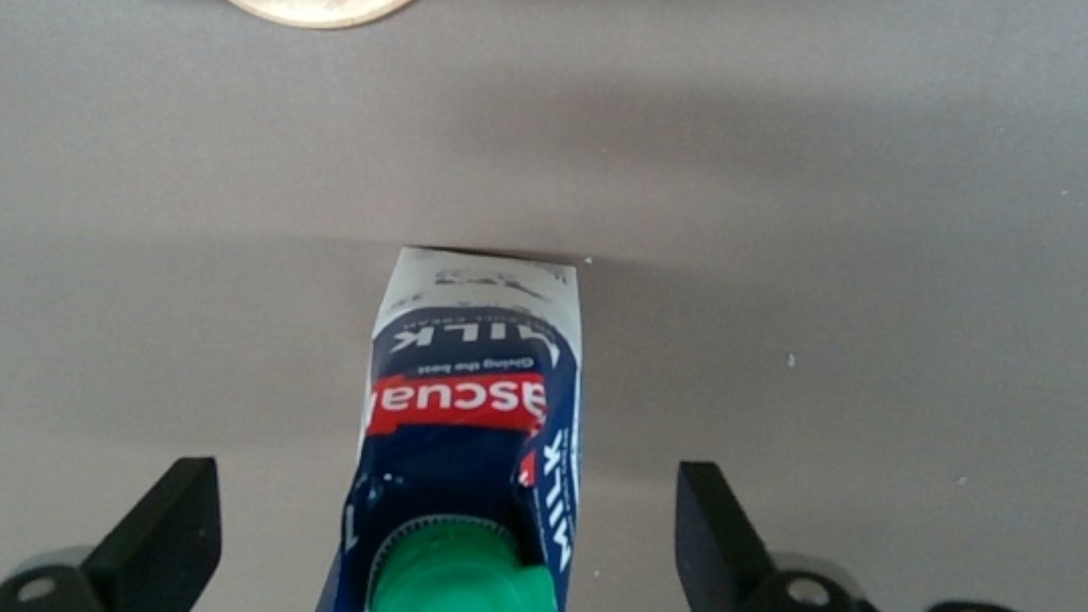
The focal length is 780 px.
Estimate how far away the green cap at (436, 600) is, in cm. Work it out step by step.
True size ~ 3.6 cm
Endpoints: (366, 600), (555, 600)
Size in the image = 555 - 366 = 189 px
Distance from the camera = focal length * true size / size in the image = 780 * 3.6 / 189 = 14.9 cm
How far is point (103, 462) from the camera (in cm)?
35.7
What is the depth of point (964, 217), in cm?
32.5
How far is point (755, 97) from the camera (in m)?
0.317
